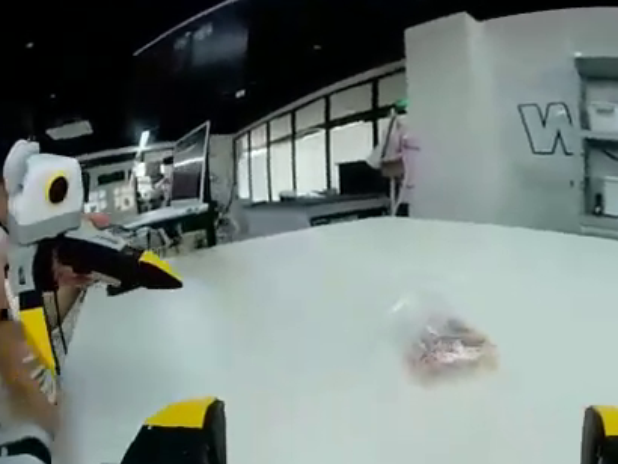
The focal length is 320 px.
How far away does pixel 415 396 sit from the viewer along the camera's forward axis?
0.676 feet

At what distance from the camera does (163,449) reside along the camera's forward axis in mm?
73

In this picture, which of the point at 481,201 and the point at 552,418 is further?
the point at 481,201

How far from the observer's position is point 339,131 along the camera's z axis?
441.2cm

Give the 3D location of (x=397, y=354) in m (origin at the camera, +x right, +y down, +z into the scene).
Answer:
(0.079, 0.115, 0.273)

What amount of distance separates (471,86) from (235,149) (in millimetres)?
4861

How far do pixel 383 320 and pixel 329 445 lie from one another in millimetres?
201

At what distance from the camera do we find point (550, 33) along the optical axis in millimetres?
1738

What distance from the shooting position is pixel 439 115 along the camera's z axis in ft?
8.36

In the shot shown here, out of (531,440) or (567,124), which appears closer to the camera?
(531,440)

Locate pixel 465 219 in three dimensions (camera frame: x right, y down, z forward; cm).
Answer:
(134.8, -13.0, 253.4)

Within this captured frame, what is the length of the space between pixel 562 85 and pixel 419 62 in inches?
52.48

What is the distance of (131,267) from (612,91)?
2.93 m

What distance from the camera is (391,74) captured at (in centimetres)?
361.7

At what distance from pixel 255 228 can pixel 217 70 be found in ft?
8.25

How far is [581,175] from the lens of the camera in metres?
1.51

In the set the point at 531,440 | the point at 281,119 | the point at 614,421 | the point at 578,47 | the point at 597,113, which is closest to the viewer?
the point at 614,421

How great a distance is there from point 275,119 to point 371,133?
7.216 ft

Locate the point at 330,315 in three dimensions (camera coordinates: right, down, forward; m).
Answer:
(0.025, 0.103, 0.384)

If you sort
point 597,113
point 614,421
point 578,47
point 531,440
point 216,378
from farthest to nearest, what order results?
point 578,47 → point 597,113 → point 216,378 → point 531,440 → point 614,421

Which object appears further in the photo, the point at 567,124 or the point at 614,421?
the point at 567,124

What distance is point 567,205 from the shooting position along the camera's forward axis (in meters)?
1.95

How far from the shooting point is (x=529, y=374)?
0.640ft
